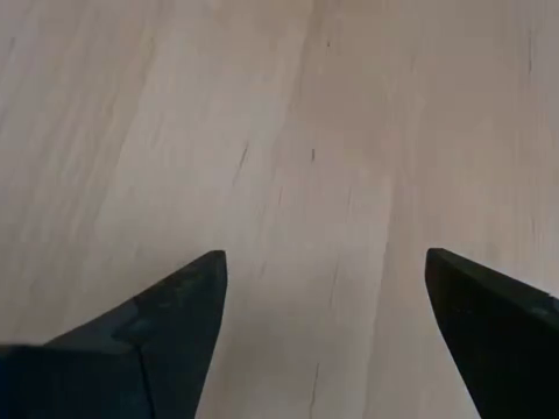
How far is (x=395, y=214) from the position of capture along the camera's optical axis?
0.454ft

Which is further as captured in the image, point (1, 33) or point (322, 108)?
point (322, 108)

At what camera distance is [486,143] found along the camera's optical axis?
0.161 m

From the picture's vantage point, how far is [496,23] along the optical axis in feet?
0.591

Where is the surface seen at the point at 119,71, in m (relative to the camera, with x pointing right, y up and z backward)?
(-0.049, 0.042, -0.116)

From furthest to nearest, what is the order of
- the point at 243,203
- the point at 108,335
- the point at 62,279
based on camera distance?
1. the point at 243,203
2. the point at 62,279
3. the point at 108,335

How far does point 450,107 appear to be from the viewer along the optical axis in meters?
0.158

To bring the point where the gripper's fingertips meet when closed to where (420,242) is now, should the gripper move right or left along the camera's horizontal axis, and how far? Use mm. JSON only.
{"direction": "right", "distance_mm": 40}

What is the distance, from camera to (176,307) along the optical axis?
0.073 m

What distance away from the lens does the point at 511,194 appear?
0.160 m

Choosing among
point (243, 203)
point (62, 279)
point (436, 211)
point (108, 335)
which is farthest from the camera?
point (436, 211)

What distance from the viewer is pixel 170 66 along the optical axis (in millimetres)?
121

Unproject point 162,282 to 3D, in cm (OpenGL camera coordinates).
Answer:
(-2.6, -1.6, -8.3)

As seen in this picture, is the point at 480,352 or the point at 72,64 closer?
the point at 480,352

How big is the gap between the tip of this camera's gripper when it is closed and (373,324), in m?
0.032

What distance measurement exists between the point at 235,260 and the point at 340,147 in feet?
0.183

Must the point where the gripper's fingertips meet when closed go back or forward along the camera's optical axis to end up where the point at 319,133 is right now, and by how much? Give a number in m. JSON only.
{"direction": "forward", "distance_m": 0.026}

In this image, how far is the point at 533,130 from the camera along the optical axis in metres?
0.173

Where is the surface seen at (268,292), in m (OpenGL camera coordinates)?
(-0.003, -0.026, -0.117)

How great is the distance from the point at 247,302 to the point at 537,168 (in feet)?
0.479

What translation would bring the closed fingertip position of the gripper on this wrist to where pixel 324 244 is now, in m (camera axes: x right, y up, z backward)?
(0.002, 0.007, -0.018)

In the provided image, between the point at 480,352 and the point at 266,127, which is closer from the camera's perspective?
the point at 480,352

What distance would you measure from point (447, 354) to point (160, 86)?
0.134m

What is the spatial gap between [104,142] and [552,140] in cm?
19.3

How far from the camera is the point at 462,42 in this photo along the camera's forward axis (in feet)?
0.556

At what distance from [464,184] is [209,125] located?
10.4 centimetres

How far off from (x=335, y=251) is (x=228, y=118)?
57 mm
